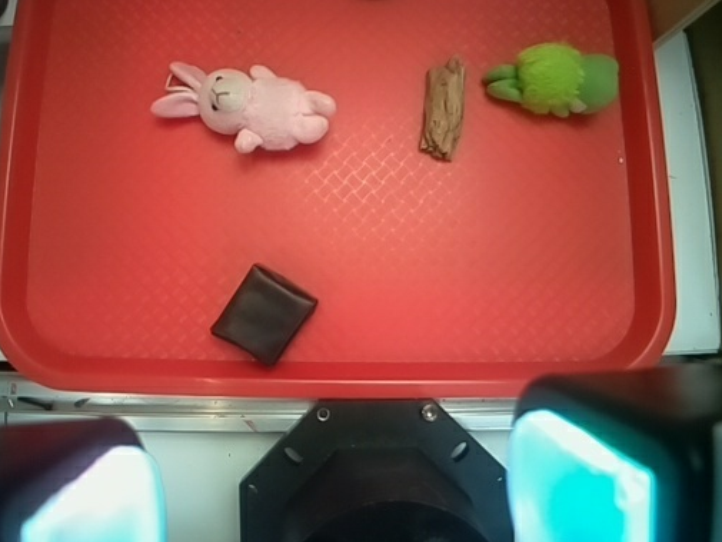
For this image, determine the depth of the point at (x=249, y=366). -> 28.8 centimeters
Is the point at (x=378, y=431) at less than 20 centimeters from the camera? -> no
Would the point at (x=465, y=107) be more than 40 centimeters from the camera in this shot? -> no
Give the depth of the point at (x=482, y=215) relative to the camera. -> 30.7 centimeters
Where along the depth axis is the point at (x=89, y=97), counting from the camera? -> 29.3 centimeters
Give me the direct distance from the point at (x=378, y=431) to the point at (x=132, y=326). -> 16.5 centimeters
